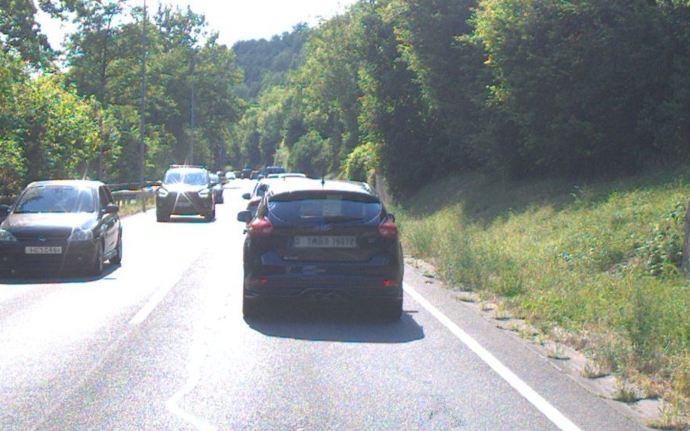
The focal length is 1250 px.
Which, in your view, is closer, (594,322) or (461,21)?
(594,322)

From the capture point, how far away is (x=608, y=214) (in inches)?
783

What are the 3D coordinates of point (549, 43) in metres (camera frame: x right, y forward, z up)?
(4.56, 28.02, 3.67)

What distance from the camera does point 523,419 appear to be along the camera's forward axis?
26.7 feet

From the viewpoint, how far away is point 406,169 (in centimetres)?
4533

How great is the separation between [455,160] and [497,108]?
42.7ft

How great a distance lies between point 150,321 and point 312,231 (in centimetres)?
193

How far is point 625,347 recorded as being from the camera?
35.6ft

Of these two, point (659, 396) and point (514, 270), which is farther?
point (514, 270)

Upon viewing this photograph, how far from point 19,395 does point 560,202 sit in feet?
60.3

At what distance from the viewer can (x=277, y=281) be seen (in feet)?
42.8

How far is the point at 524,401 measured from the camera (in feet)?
28.8

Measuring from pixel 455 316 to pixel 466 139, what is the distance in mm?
24642

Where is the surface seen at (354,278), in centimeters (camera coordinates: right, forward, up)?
(10, 1311, -63)

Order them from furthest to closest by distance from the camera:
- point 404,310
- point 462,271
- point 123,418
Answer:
point 462,271 > point 404,310 > point 123,418

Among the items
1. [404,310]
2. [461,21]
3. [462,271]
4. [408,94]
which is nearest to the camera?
[404,310]

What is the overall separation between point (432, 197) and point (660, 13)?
1694 cm

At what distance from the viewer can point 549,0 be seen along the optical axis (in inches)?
1070

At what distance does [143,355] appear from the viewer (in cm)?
1067

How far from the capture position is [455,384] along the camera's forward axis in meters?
9.51

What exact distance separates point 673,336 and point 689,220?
12.9ft

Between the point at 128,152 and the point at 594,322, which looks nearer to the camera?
the point at 594,322

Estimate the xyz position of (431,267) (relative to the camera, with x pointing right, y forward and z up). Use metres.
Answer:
(1.47, 21.23, -0.84)
